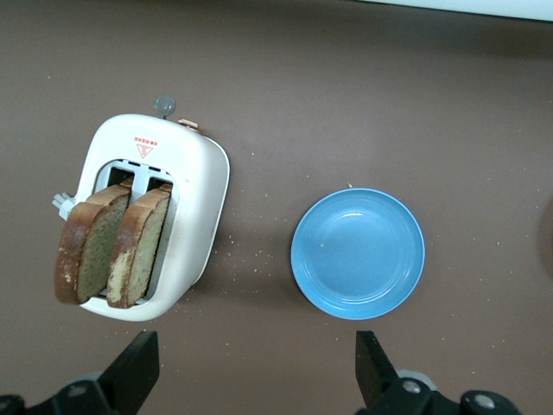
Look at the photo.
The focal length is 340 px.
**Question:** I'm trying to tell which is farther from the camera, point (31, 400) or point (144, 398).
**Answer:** Point (31, 400) is further.

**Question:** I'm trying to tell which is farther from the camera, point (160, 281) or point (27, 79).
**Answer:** Point (27, 79) is further.

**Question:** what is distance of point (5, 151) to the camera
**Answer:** I'd estimate 497 mm.

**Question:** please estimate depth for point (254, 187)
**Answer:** That's 507 mm.

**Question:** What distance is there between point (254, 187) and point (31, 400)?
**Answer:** Straight line: 491 mm.

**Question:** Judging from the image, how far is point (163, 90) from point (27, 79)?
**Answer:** roughly 200 mm

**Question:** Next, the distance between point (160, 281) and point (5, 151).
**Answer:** approx 359 mm

